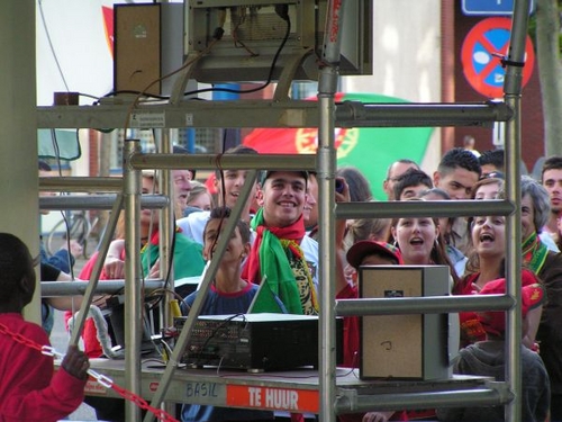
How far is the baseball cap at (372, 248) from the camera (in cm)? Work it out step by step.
Edge pixels: (346, 256), (398, 250)
Actual span ≈ 17.0 cm
Span in pixels = sqrt((398 - 346)^2 + (256 - 250)^2) = 52 px
Focal length ≈ 4950 px
Depth = focal length * actual span / span in pixels = 4950 * 17.0 / 52 = 1618.3 cm
